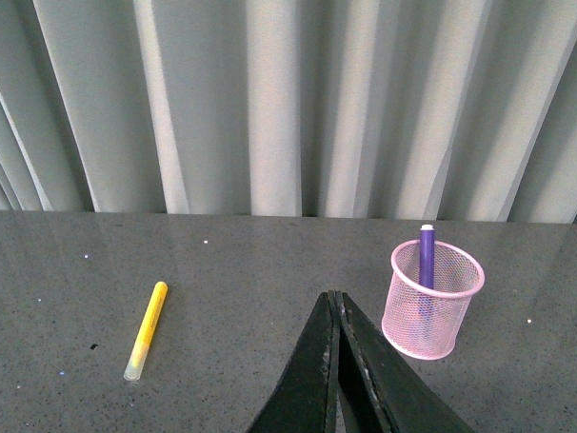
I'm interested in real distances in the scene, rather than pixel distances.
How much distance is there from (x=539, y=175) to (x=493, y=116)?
15.2cm

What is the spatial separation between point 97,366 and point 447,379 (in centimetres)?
35.2

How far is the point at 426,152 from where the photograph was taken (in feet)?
1.940

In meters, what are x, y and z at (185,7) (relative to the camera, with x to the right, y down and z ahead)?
(-0.133, -0.269, 0.493)

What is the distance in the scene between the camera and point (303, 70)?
553mm

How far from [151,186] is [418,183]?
0.458 m

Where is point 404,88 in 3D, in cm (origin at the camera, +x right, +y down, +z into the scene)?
(17.8, -19.8, 58.7)

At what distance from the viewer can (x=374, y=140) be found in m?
0.595

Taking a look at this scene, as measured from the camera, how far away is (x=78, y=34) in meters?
0.506

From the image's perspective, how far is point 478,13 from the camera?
47.5 cm

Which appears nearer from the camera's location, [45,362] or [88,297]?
[45,362]

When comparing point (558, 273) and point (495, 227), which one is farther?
point (495, 227)

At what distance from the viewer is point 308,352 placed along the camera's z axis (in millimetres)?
73

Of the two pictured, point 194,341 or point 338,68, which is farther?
point 338,68

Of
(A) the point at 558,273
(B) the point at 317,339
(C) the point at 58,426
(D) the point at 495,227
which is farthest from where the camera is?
(D) the point at 495,227

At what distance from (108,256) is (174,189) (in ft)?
0.492

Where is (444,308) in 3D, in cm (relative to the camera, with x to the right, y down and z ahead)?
(14.7, 8.7, 35.4)

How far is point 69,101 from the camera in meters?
0.536

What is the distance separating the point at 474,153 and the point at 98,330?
0.614 metres

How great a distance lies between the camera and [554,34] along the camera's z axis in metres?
0.502

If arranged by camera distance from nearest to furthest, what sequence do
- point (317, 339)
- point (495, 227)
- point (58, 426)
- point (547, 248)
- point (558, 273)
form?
point (317, 339) < point (58, 426) < point (558, 273) < point (547, 248) < point (495, 227)

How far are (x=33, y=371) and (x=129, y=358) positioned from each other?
9.1 centimetres

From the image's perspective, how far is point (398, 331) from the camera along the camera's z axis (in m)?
0.397
